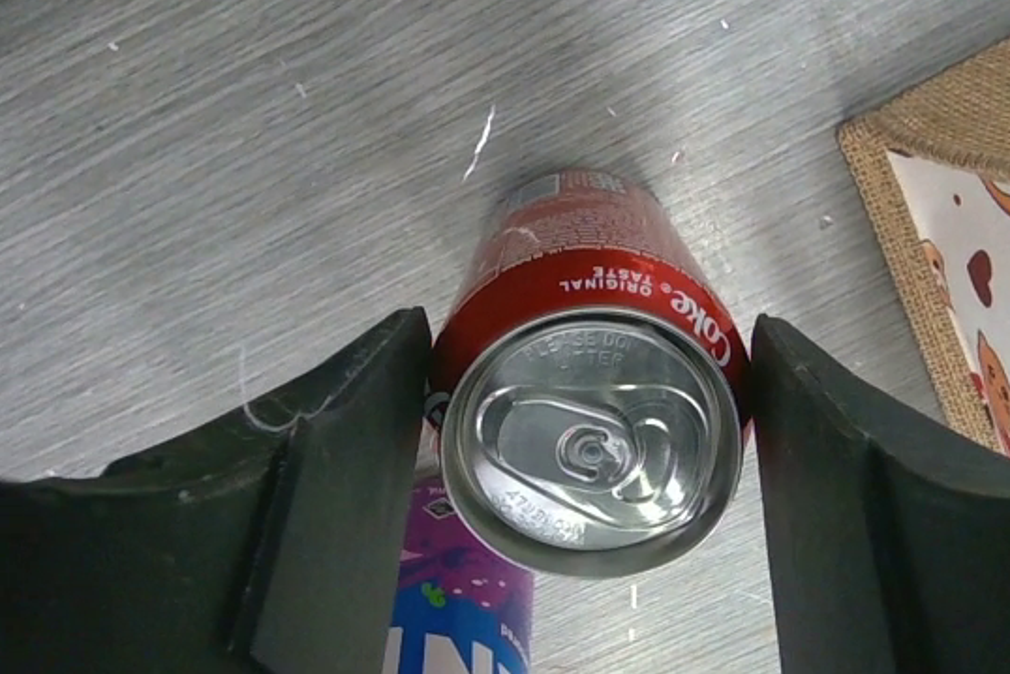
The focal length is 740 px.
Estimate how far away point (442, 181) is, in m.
0.231
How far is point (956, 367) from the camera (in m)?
0.247
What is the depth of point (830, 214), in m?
0.239
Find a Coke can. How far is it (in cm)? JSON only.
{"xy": [584, 402], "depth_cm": 12.4}
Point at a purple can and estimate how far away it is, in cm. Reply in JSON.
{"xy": [464, 599], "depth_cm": 19.8}
